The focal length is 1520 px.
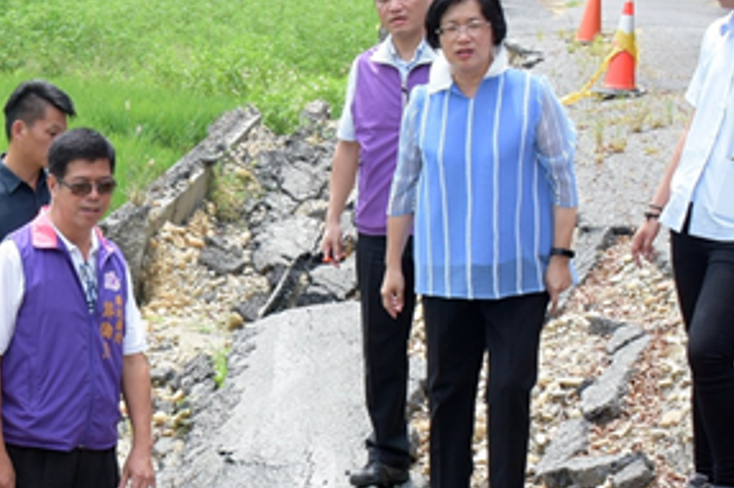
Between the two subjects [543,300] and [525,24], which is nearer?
[543,300]

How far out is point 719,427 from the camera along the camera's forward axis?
163 inches

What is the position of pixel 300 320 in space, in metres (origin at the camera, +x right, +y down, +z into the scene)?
(-0.31, 0.36, 7.15)

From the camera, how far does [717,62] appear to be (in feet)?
13.7

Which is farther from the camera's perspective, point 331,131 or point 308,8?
point 308,8

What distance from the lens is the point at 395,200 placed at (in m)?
4.35

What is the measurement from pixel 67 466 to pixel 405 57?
184 cm

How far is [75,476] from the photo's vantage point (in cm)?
384

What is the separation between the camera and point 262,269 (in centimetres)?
892

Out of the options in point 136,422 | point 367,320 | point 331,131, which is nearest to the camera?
point 136,422

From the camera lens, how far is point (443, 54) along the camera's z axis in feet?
13.4

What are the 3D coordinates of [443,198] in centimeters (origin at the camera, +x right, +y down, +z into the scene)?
(21, -12, 411)

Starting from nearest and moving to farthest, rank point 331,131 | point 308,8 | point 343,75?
point 331,131 < point 343,75 < point 308,8

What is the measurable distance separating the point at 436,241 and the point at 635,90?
8.20 meters

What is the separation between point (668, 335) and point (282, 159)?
6463mm

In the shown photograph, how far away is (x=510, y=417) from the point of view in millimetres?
4154

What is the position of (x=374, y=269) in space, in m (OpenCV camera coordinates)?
(0.02, 0.08, 4.98)

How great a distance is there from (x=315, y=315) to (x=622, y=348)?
1.75m

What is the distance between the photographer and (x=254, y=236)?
9.84 metres

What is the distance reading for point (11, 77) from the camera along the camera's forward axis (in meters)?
14.8

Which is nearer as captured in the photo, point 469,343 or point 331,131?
point 469,343

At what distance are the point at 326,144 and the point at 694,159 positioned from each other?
910 centimetres

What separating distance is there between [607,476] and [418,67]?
1.43m
